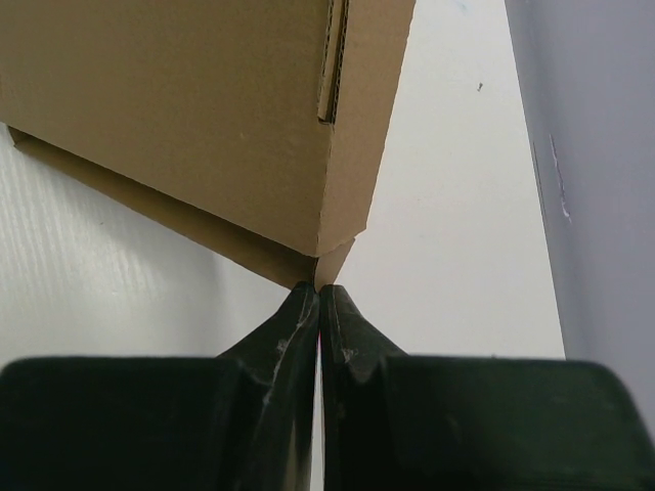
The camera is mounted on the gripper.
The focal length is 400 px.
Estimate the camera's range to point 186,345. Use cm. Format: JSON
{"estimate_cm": 25.4}
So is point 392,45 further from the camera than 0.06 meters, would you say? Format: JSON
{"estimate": true}
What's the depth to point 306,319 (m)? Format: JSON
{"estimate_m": 0.103}
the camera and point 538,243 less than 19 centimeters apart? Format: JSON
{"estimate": false}
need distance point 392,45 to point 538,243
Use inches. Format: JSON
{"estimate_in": 15.9}
